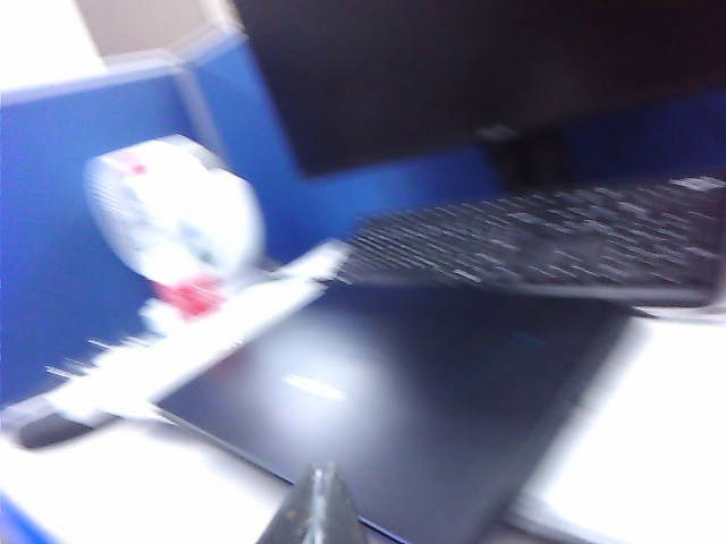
Q: Relative to where the hand is now, is the separate keyboard at x=639, y=244 left or right?
A: right
Q: Need depth of the separate keyboard at x=639, y=244 from the camera. I need it in cm.
A: 42.7
